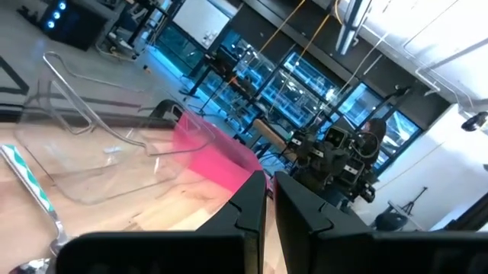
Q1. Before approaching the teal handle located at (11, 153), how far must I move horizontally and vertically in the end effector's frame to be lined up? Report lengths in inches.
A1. The in-plane displacement from the gripper axis to the teal handle located at (11, 153) amounts to 10.7in to the left and 2.0in down.

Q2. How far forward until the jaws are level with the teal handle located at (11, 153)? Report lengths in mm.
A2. The forward offset of the teal handle located at (11, 153) from the gripper's fingertips along the gripper's pointing direction is 152mm.

